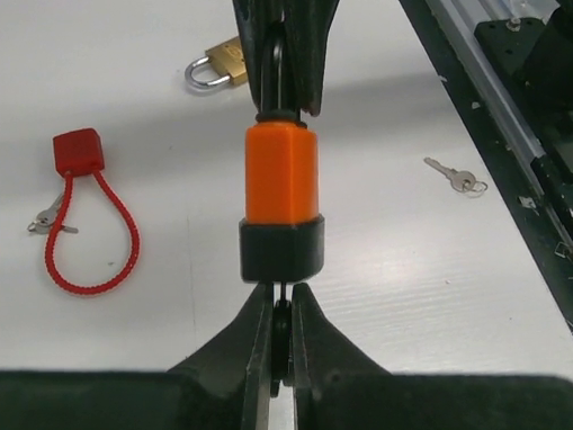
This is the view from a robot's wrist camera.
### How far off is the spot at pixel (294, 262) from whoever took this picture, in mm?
113

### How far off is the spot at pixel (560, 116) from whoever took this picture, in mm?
367

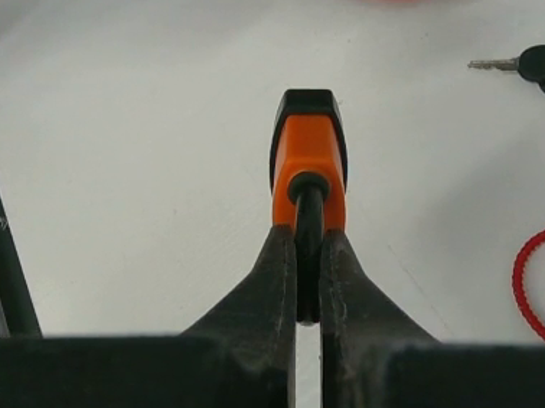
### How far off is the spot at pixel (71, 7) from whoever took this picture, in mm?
528

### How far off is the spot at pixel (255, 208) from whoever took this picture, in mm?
374

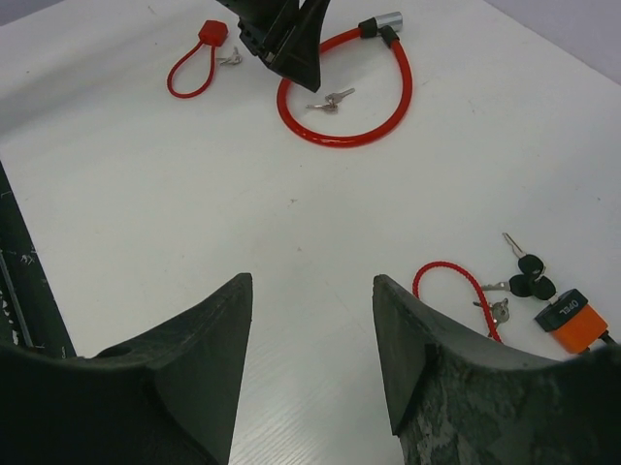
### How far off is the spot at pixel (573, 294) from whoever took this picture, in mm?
340

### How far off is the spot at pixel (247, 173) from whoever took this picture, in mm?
446

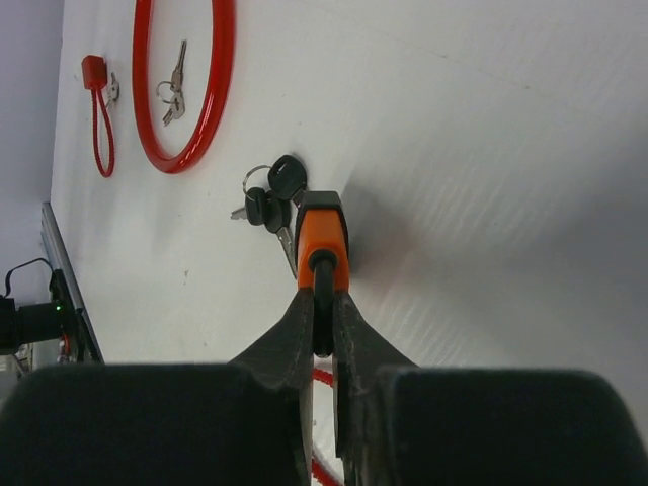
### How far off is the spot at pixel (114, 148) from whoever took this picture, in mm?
456

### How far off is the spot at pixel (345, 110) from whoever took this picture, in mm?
191

